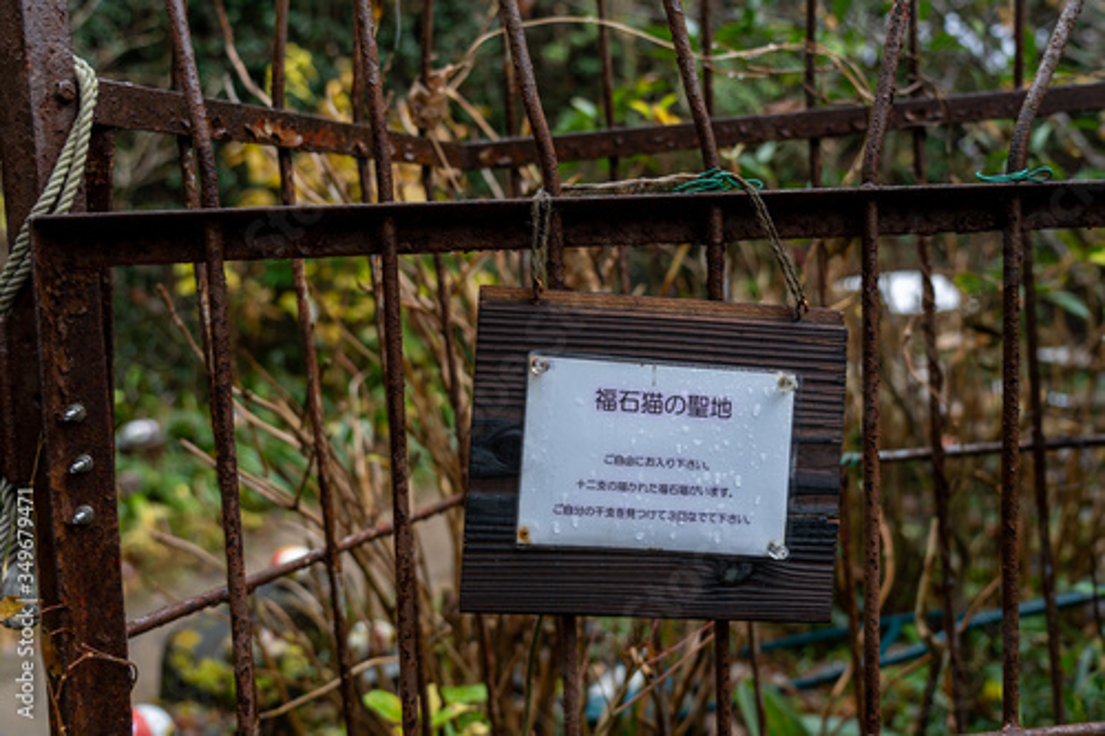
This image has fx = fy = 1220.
the wooden plank frame breadth:
0.36 metres.
the wooden sign board width, estimated:
0.36 metres.
depth at the wooden sign board:
1.21 metres.
the wooden plank frame camera distance:
1.22 metres.
